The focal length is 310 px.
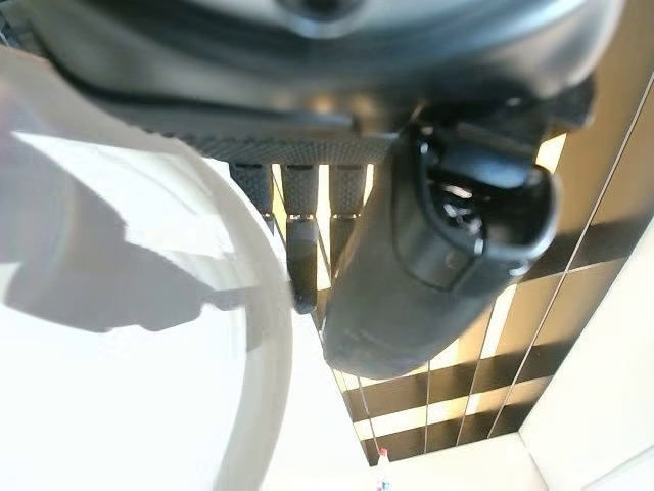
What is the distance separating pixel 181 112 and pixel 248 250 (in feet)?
0.264

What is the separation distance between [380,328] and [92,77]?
76 mm

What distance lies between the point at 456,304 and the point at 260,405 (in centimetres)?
12.3

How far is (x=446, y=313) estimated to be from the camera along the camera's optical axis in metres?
0.066

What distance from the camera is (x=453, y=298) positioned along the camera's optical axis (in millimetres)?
62

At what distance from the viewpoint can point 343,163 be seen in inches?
2.87

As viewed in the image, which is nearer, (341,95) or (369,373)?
(341,95)

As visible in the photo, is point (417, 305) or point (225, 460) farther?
point (225, 460)

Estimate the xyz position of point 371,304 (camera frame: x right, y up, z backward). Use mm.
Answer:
(7, -12, -76)

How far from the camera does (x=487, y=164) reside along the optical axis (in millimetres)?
53

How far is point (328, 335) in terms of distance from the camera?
9.8 centimetres

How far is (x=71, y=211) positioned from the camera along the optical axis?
0.136m

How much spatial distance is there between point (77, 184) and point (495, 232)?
16.2cm

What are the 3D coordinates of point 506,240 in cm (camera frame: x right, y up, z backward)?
(2.8, 0.3, -5.3)

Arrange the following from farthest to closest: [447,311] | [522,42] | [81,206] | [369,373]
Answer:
[81,206]
[369,373]
[447,311]
[522,42]

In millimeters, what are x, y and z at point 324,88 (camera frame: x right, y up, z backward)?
(-3, 26, -49)

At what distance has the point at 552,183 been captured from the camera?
0.055 metres

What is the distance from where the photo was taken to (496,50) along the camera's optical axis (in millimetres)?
43

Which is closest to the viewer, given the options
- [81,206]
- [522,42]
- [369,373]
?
[522,42]

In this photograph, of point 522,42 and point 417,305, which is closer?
point 522,42

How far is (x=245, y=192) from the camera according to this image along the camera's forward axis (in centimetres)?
11.1

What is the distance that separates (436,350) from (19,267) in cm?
16.4

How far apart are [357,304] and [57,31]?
7.5 cm
